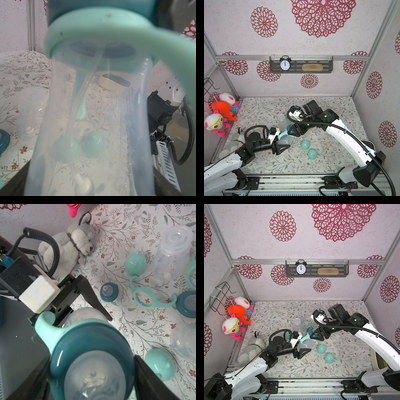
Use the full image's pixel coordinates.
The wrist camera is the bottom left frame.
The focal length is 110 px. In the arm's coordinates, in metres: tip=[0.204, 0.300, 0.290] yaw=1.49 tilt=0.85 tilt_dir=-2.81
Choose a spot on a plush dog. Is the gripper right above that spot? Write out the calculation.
Plush dog: at (72, 243)
Going straight down, the gripper lands at: (93, 362)
Error right in the picture ≈ -0.172 m
Error up in the picture ≈ 0.344 m
Picture right, in the arm's axes = (cos(yaw), sin(yaw)) = (cos(1.49), sin(1.49)) = (0.081, 0.997)
Picture up, in the arm's axes = (-sin(yaw), cos(yaw)) = (-0.997, 0.081)
Move = error right × picture right + error up × picture up = -0.172 × (0.081, 0.997) + 0.344 × (-0.997, 0.081) = (-0.357, -0.144) m
New position = tip + move = (0.204, 0.300) + (-0.357, -0.144) = (-0.153, 0.156) m
Distance to move = √((-0.357)² + (-0.144)²) = 0.385 m
Lined up (within 0.02 m)? 0.385 ≥ 0.02, so no
